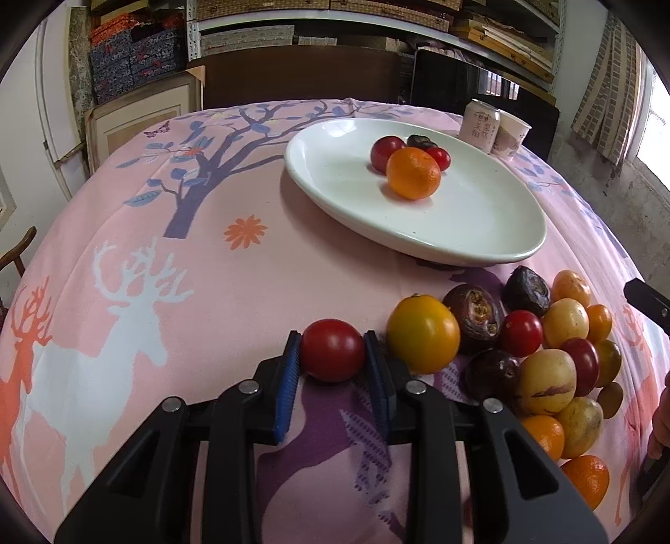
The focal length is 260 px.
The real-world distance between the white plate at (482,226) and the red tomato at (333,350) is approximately 182 mm.
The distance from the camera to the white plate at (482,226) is 199 mm.
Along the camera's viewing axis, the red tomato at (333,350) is 101 mm out.
